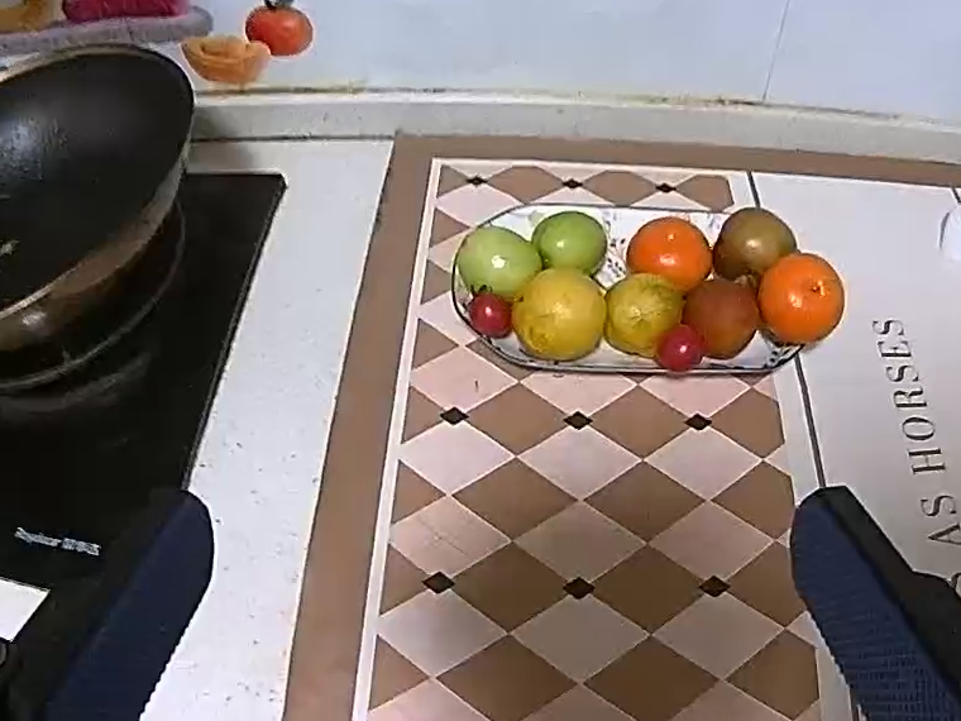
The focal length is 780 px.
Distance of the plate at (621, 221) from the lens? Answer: In camera coordinates, the plate at (621, 221) has a depth of 61.4 centimeters.
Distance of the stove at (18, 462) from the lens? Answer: In camera coordinates, the stove at (18, 462) has a depth of 47.0 centimeters.
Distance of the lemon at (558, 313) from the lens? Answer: In camera coordinates, the lemon at (558, 313) has a depth of 49.1 centimeters.
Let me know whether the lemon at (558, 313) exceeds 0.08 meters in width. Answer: No
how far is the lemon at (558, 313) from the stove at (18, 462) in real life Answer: A string stretched from the stove at (18, 462) to the lemon at (558, 313) would measure 40.0 centimeters.
